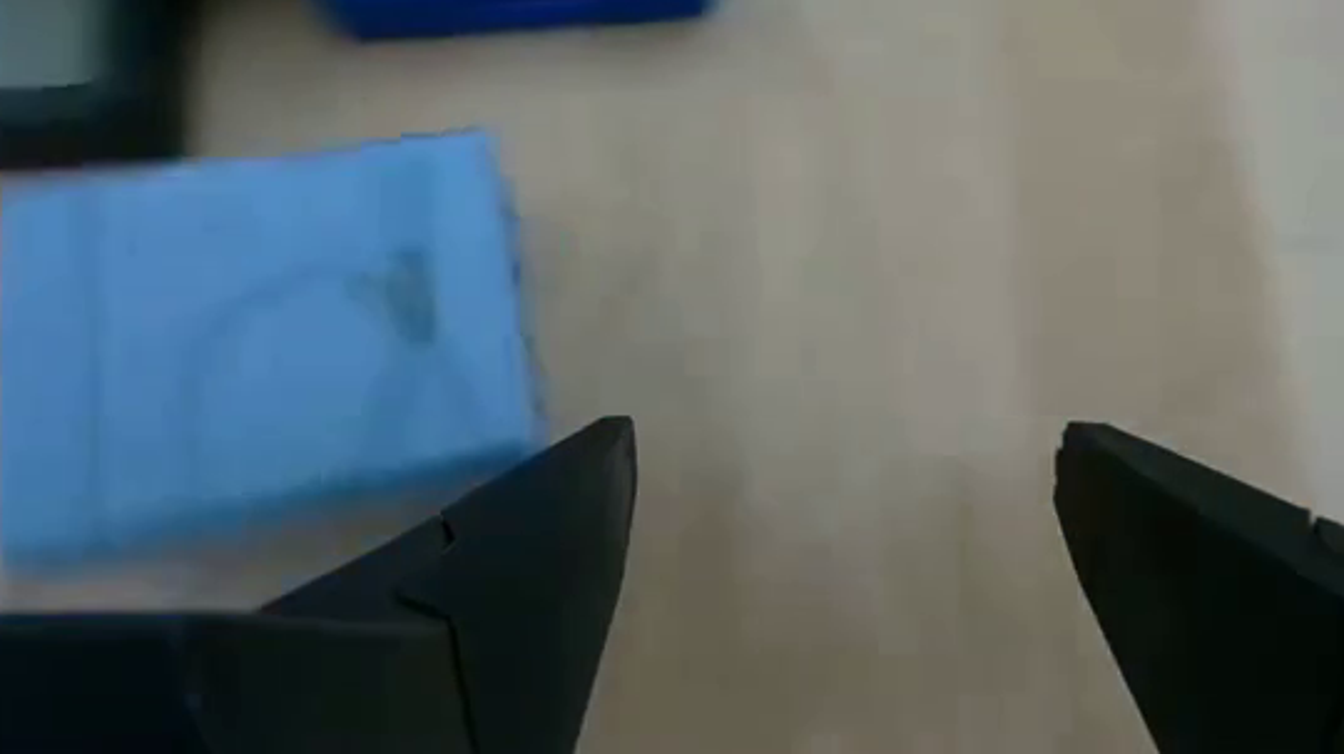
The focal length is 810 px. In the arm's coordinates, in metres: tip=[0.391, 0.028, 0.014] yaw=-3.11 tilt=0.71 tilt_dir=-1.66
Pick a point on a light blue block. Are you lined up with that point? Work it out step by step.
Light blue block: pixel (252, 329)
Where the gripper would land if lowered vertically: (823, 461)
Error right in the picture: about -0.073 m
Error up in the picture: about 0.010 m
Picture right, in the arm's axes = (cos(yaw), sin(yaw)) = (cos(-3.11), sin(-3.11)) = (-1.000, -0.032)
Picture up, in the arm's axes = (-sin(yaw), cos(yaw)) = (0.032, -1.000)
Move = error right * picture right + error up * picture up = -0.073 * (-1.000, -0.032) + 0.010 * (0.032, -1.000) = (0.073, -0.008) m
Target = tip + move = (0.391, 0.028) + (0.073, -0.008) = (0.464, 0.020) m
Length of the move = sqrt(0.073^2 + (-0.008)^2) = 0.073 m
Lined up (within 0.02 m)? 0.073 >= 0.02, so no
